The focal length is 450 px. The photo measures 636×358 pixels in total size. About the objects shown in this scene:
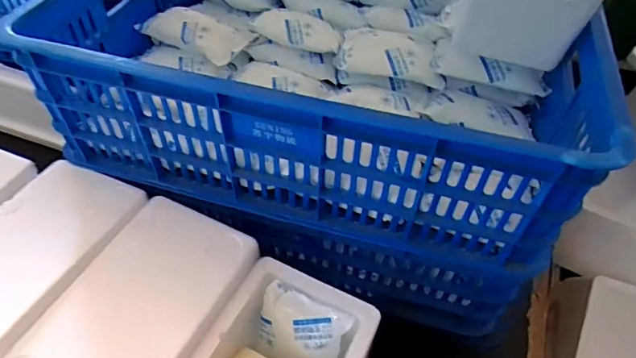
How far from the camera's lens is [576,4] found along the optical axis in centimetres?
43.8

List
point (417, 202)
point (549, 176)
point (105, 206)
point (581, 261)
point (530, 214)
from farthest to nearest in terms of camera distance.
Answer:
point (581, 261) > point (105, 206) > point (417, 202) > point (530, 214) > point (549, 176)

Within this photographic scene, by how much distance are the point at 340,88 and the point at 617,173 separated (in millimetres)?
525

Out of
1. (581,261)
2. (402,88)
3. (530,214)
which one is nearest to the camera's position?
(530,214)

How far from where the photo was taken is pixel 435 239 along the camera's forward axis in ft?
1.61

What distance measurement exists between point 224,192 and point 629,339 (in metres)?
0.64

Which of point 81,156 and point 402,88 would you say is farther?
point 402,88

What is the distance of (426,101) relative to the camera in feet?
1.98

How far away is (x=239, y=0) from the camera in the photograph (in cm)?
72.0

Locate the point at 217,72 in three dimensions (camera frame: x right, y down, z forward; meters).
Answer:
(-0.146, -0.155, 0.660)

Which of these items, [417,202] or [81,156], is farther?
[81,156]

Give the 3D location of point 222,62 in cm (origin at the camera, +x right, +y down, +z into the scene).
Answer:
(-13.1, -16.0, 62.3)

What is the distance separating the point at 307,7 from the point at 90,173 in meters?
0.38

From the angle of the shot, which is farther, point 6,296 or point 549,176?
point 6,296

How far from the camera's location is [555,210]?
1.354 feet

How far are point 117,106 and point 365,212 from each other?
294mm

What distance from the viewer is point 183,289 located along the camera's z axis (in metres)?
0.46

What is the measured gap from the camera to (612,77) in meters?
0.43

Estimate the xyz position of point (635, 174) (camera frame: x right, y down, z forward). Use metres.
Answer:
(0.523, -0.007, 0.746)

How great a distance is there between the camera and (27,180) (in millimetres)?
552

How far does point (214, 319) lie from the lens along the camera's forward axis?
448 mm

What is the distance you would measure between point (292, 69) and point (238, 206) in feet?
0.78

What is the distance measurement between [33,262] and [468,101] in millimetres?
542
